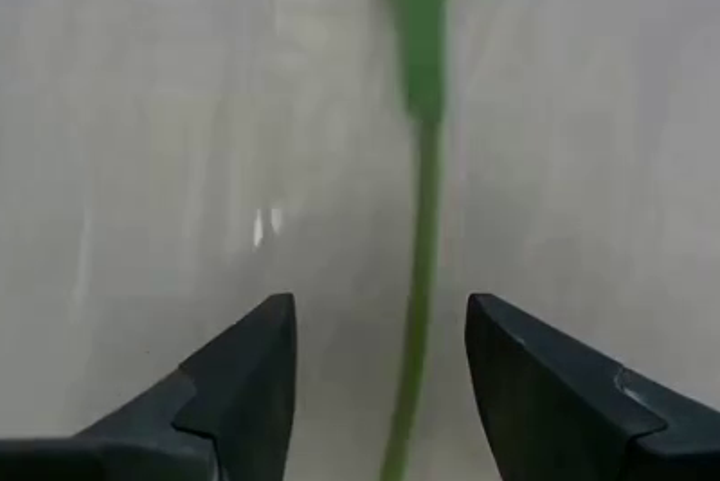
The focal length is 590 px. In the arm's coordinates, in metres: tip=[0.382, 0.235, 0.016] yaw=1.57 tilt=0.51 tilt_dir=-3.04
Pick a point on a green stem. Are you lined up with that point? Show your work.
Green stem: pixel (422, 235)
Going straight down, the gripper lands at: (380, 322)
Gap right in the image ≈ 0.009 m
Gap up in the image ≈ 0.018 m
Image right, in the arm's axes = (cos(yaw), sin(yaw)) = (cos(1.57), sin(1.57)) = (0.001, 1.000)
Image up, in the arm's axes = (-sin(yaw), cos(yaw)) = (-1.000, 0.001)
Move = gap right × image right + gap up × image up = 0.009 × (0.001, 1.000) + 0.018 × (-1.000, 0.001) = (-0.018, 0.009) m
Target = tip + move = (0.382, 0.235) + (-0.018, 0.009) = (0.364, 0.244) m
Distance to move = √((-0.018)² + 0.009²) = 0.02012 m
Lined up (within 0.02 m)? 0.02012 ≥ 0.02, so no
